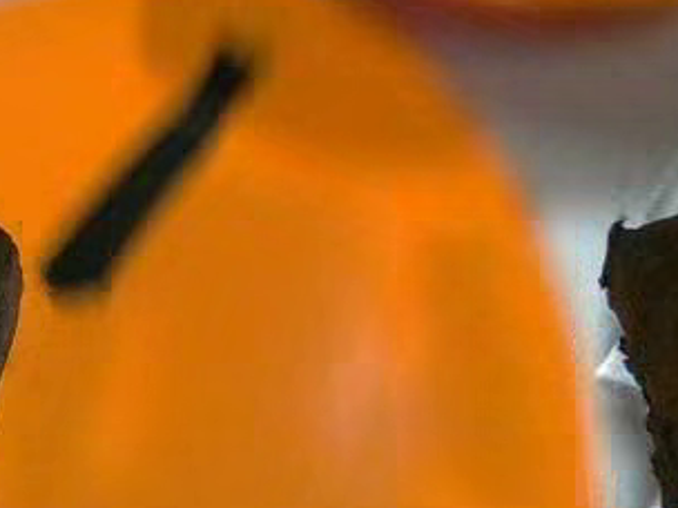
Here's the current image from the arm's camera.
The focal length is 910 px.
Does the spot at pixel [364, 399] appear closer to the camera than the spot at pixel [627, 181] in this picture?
yep
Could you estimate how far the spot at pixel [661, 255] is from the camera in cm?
9
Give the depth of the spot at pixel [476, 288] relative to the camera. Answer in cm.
20
